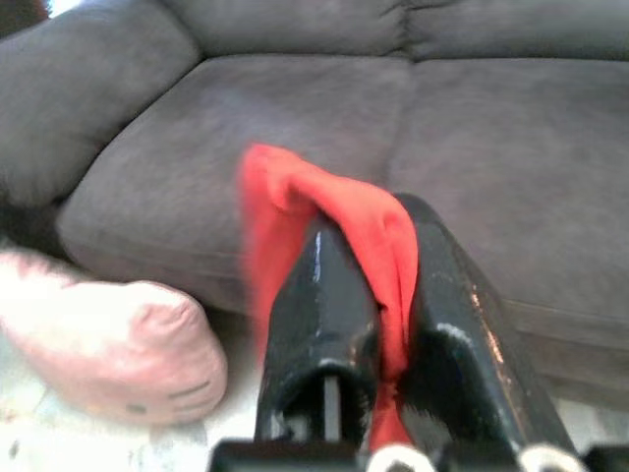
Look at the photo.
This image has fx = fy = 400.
<question>Tell me if the spot at pixel column 44, row 180 is beyond 40cm from the camera.
A. No
B. Yes</question>
<answer>B</answer>
<question>Could you estimate how far the spot at pixel column 433, row 156 is from the camera?
A. 55cm
B. 91cm</question>
<answer>A</answer>
<question>Of the spot at pixel column 357, row 205 and the spot at pixel column 213, row 71, which one is farther from the camera?
A. the spot at pixel column 357, row 205
B. the spot at pixel column 213, row 71</question>
<answer>B</answer>
<question>Quick one: depth of the spot at pixel column 183, row 137?
A. 127cm
B. 247cm
C. 65cm
D. 33cm</question>
<answer>C</answer>
<question>I'd like the distance from the camera to the spot at pixel column 137, row 116.
A. 38cm
B. 10cm
C. 75cm
D. 20cm</question>
<answer>C</answer>
<question>How far from the spot at pixel column 137, row 116 is the spot at pixel column 37, row 293?
A. 17cm
B. 76cm
C. 161cm
D. 35cm</question>
<answer>D</answer>
<question>Where along the depth axis is the spot at pixel column 37, row 293, counting from the camera?
A. 101cm
B. 42cm
C. 65cm</question>
<answer>C</answer>
